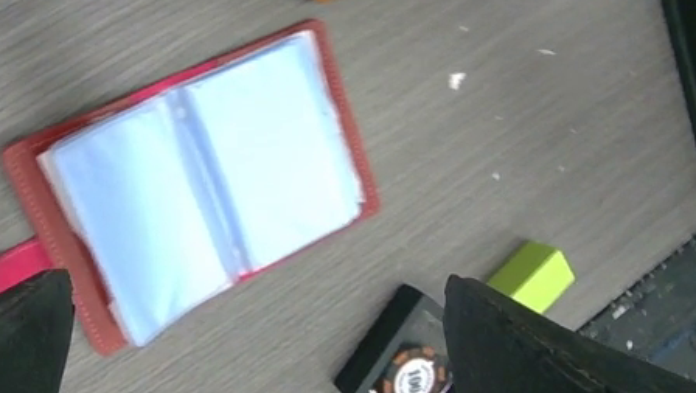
How much farther the spot at pixel (350,322) is than the spot at pixel (30,386) from the camera: 25.3 cm.
Depth-wise, of the spot at pixel (254,379) and the spot at pixel (93,56), the nearer is the spot at pixel (93,56).
The 3D distance between the spot at pixel (350,322) and the spot at pixel (93,56) comes to 19.2 cm.
